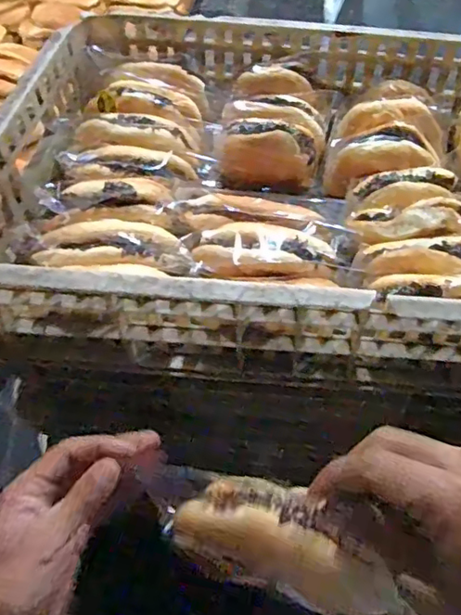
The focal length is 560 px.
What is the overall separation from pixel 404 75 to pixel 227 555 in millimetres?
580

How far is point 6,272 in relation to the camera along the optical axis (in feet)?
1.458

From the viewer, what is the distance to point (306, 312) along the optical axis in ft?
1.493

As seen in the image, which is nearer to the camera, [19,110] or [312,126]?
[19,110]

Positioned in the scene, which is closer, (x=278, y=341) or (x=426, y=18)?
(x=278, y=341)

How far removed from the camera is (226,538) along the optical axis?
0.370 meters

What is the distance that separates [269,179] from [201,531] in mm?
404

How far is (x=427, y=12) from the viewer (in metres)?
2.154

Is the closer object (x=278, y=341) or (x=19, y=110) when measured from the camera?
(x=278, y=341)

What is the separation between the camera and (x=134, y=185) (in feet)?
1.854

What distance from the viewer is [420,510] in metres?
0.271

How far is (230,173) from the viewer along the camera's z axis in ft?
2.151

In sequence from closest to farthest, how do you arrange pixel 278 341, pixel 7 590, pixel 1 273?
pixel 7 590
pixel 1 273
pixel 278 341

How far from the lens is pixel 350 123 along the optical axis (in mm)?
643

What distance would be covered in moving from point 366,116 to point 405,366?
304mm

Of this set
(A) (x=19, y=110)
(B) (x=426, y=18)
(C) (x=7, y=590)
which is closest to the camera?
(C) (x=7, y=590)

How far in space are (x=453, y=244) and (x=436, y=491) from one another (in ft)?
0.988

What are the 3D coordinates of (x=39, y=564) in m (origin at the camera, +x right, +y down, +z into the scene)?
(-0.116, 0.155, 0.405)

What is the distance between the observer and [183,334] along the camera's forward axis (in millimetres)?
508

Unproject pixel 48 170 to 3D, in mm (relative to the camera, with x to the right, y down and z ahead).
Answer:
(-202, -156, 639)

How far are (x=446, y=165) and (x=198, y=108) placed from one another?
31.6 centimetres

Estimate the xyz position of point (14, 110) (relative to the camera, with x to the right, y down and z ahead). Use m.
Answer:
(-0.214, -0.198, 0.563)

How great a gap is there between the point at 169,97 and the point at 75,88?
0.116m
